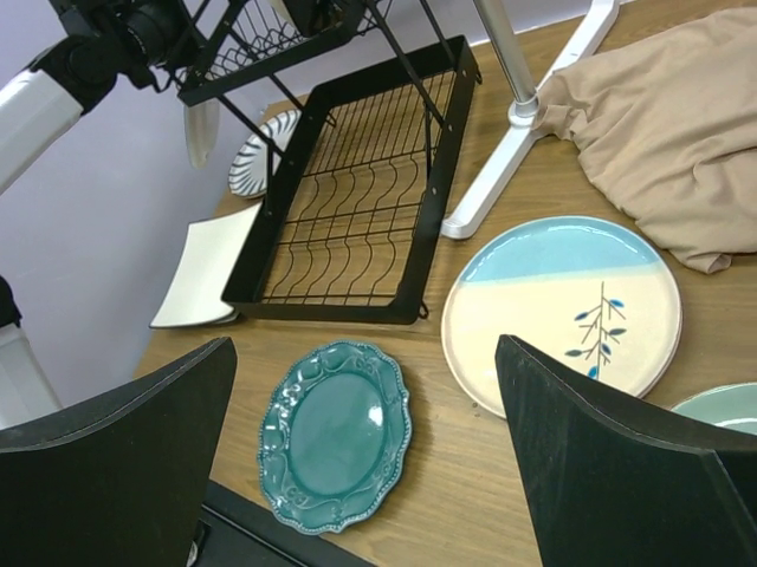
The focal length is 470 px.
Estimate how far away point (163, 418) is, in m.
0.101
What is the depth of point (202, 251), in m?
0.803
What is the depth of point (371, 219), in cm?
62.6
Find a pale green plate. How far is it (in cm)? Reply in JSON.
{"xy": [729, 406], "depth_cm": 32.7}
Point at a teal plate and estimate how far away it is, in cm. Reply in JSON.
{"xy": [335, 430], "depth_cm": 51.2}
